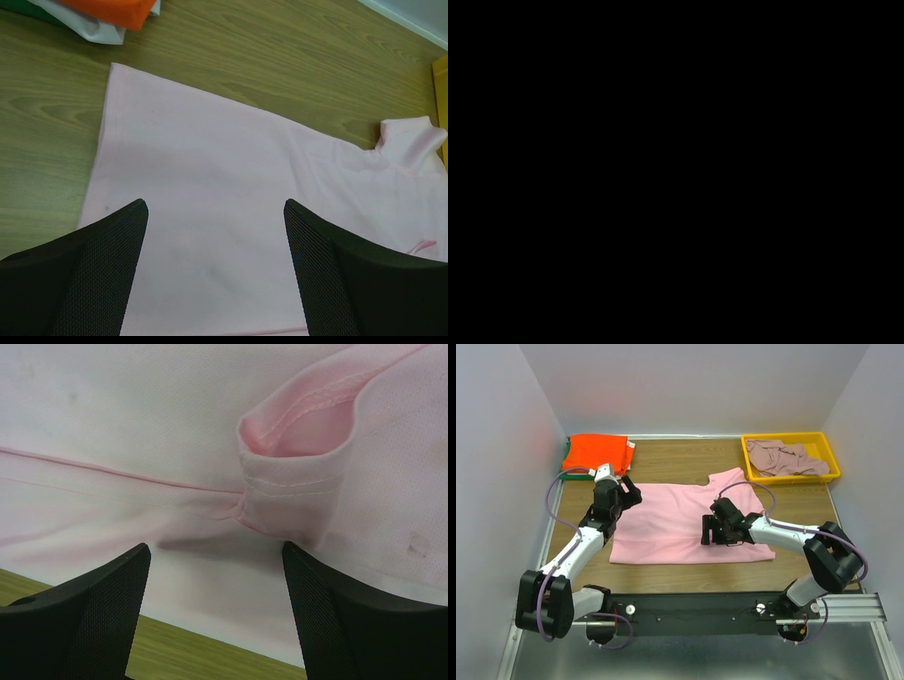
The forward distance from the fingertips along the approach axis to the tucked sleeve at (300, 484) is 0.8 cm.
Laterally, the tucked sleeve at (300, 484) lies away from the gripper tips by 4.0 cm to the right.
